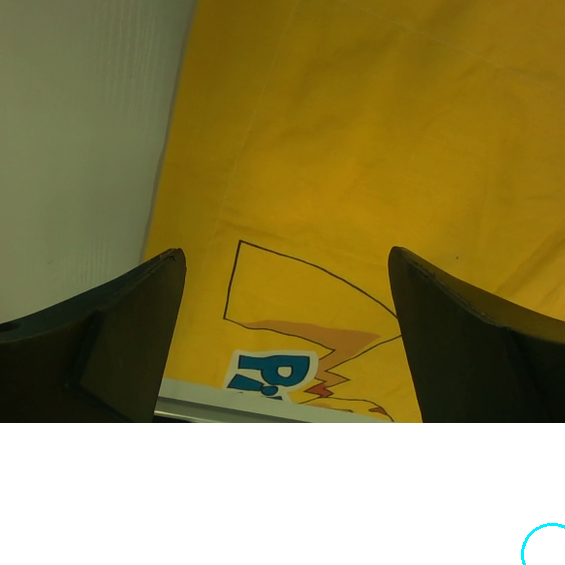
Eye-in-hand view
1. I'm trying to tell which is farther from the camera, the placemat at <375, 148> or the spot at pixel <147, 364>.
the placemat at <375, 148>
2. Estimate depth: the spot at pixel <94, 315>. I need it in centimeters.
8.2 cm
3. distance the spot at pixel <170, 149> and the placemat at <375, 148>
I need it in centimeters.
12.0 cm
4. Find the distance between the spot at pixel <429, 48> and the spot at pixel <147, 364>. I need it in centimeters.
18.7 cm
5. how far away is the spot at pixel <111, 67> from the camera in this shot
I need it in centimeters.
19.5 cm
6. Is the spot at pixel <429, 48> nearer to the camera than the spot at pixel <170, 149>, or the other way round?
the spot at pixel <429, 48>
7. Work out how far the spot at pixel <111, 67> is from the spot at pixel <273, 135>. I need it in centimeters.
9.2 cm
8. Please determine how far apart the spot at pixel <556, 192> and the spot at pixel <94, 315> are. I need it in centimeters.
26.9 cm
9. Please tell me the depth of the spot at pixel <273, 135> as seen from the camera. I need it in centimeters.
21.7 cm
